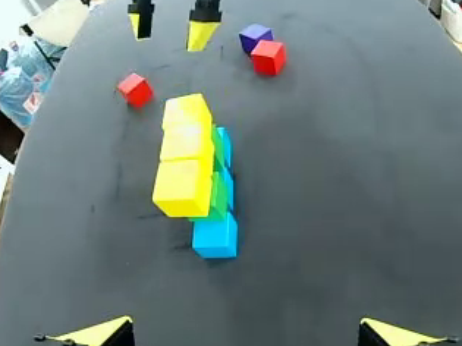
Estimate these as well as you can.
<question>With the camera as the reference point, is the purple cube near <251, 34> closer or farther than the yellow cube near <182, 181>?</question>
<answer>farther</answer>
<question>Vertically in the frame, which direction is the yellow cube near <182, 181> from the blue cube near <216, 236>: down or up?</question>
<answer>up</answer>
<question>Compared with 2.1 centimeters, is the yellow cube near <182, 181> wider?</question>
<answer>yes</answer>
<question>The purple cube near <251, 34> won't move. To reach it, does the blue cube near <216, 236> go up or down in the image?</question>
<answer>up</answer>
